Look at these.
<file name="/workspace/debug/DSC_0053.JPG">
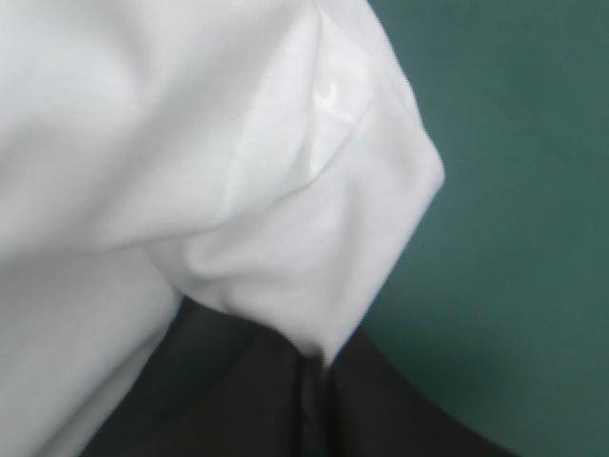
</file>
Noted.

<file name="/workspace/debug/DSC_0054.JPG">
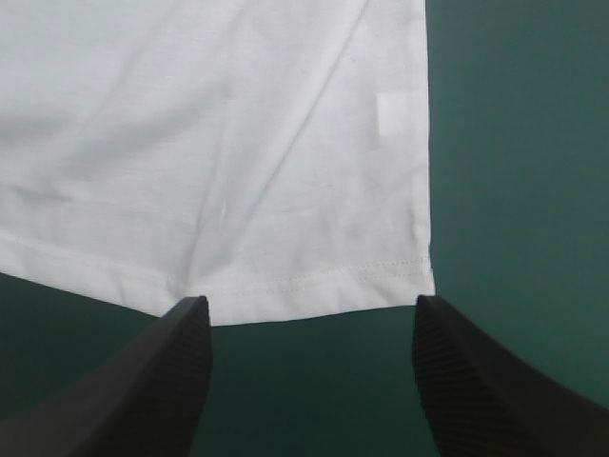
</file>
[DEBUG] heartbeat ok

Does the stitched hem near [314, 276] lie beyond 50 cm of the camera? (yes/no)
No
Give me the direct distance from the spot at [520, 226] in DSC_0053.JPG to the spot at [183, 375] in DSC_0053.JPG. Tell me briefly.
Roughly 10.2 cm in a straight line.
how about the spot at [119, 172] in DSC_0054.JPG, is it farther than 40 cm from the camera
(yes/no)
No
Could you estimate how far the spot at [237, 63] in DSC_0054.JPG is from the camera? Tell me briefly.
It's 22.9 cm away.
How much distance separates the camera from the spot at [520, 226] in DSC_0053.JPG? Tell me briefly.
About 13.7 cm from the camera.
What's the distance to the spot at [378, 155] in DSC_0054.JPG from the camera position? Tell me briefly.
I'd estimate 22.6 cm.
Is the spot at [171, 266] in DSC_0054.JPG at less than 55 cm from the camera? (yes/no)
Yes
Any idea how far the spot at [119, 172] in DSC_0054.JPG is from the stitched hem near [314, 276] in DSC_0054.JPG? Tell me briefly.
That's roughly 11.1 cm.
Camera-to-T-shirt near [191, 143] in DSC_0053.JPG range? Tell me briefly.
Somewhere near 10.5 cm.
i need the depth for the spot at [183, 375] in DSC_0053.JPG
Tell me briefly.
Roughly 12.1 cm.
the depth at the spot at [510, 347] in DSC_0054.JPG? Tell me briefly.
Approximately 24.0 cm.
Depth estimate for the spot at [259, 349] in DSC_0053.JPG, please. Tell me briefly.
The depth is 9.1 cm.
